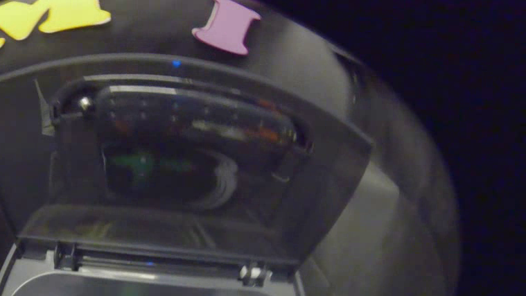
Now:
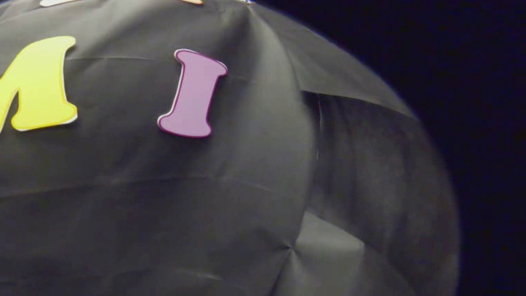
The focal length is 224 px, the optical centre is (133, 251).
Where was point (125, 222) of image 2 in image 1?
hidden
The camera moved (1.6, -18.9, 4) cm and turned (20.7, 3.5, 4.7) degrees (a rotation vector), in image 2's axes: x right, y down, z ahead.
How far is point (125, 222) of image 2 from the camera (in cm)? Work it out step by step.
Match in image 1: hidden, so can't triangulate
Depth ≈ 47.3 cm
